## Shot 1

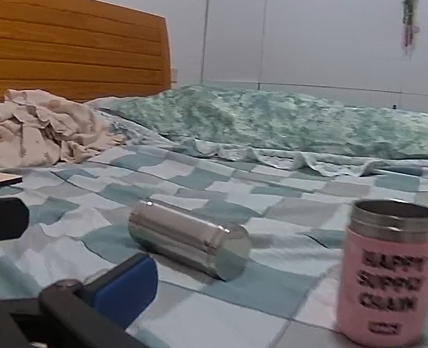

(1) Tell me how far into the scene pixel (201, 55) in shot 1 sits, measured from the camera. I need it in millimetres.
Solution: 2668
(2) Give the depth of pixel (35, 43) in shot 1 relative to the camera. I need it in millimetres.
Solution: 1537
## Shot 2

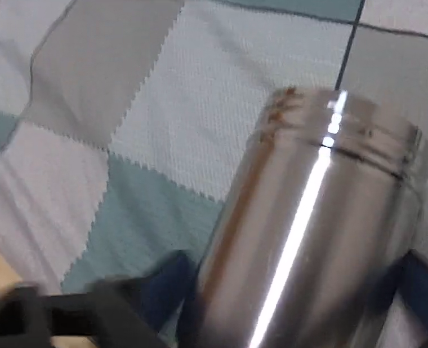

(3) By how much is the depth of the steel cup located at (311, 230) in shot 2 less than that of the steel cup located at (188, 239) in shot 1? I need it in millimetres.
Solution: 352
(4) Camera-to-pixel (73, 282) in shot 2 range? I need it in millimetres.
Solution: 203
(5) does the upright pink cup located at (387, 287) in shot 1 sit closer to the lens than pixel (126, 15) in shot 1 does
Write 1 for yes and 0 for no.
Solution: 1
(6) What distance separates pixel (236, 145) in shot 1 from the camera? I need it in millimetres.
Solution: 1192
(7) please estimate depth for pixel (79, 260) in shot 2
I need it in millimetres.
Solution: 205
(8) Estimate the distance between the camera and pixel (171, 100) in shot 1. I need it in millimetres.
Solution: 1529
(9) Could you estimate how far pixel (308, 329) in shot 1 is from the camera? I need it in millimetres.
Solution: 340
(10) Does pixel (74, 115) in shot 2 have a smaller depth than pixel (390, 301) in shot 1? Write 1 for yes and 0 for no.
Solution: 1
